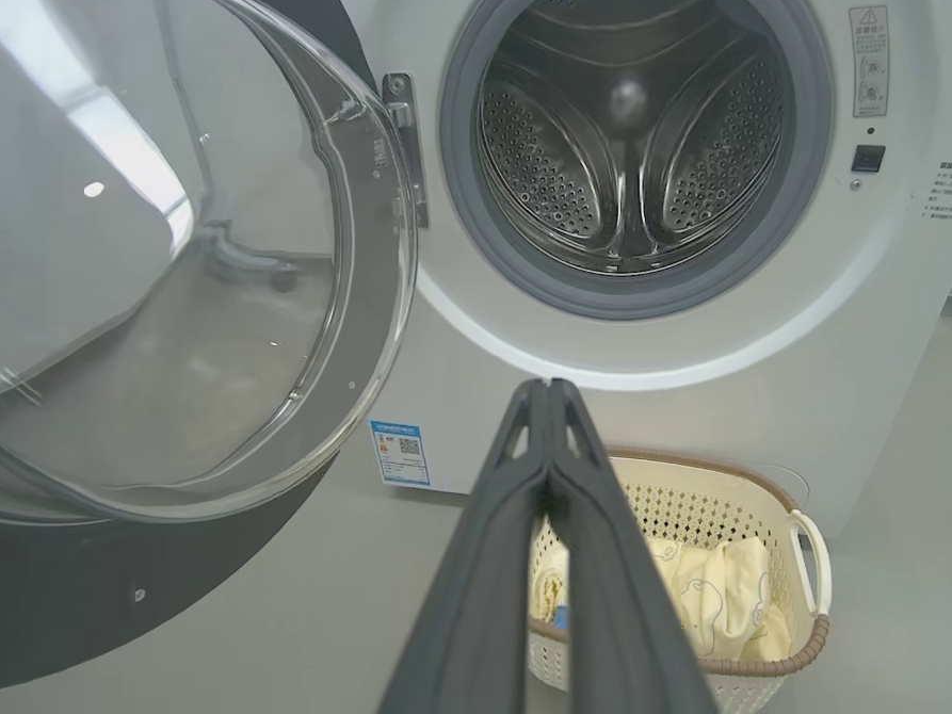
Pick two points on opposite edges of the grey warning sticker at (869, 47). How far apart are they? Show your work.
Physical size ≈ 7.8 cm
Opposite edges: (868, 7), (872, 116)
Size in pixels = √((872 − 868)² + (116 − 7)²) = 109 px
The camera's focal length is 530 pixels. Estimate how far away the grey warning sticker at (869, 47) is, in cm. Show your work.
Distance = focal length × physical size ÷ size in pixels = 530 × 7.8 ÷ 109 = 37.9 cm
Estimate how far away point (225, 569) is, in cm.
34.4
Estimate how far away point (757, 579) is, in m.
0.475
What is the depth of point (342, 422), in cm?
31.7
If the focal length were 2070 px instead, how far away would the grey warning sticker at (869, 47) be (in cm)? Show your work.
Distance = focal length × physical size ÷ size in pixels = 2070 × 7.8 ÷ 109 = 148.1 cm
